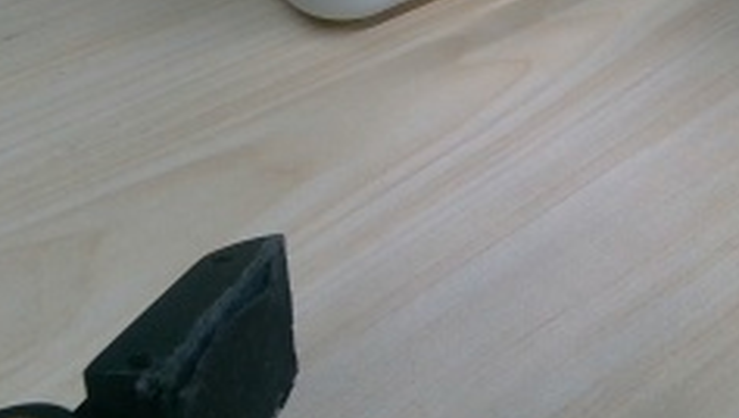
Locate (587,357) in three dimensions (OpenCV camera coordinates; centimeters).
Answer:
(5.1, 3.5, 15.1)

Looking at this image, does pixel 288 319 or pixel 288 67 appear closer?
pixel 288 319

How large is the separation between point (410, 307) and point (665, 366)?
0.203 ft

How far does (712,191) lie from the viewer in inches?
6.93

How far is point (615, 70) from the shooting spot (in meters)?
0.207

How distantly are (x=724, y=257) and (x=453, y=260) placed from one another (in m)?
0.070

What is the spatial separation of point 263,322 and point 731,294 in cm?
12.3

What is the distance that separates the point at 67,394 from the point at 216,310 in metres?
0.098

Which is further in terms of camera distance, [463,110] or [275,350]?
[463,110]

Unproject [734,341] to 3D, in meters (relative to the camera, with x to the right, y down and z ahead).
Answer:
(0.087, 0.032, 0.149)

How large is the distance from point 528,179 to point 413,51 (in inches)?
2.45

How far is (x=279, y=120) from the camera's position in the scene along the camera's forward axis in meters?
0.205

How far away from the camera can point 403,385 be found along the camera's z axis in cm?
15.2

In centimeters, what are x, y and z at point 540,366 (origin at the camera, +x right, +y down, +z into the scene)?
(3.9, 3.6, 15.1)

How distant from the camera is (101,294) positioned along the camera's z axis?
0.174 m

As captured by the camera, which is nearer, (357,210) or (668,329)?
(668,329)

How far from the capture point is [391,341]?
0.522ft

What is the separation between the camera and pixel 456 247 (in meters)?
0.173

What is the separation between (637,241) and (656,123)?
4.5 centimetres

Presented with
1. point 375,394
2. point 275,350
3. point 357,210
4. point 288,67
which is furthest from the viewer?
point 288,67

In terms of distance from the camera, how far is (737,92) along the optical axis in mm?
198

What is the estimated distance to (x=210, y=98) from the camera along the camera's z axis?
0.698ft

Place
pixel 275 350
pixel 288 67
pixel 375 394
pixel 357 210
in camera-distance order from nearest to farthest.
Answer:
pixel 275 350, pixel 375 394, pixel 357 210, pixel 288 67
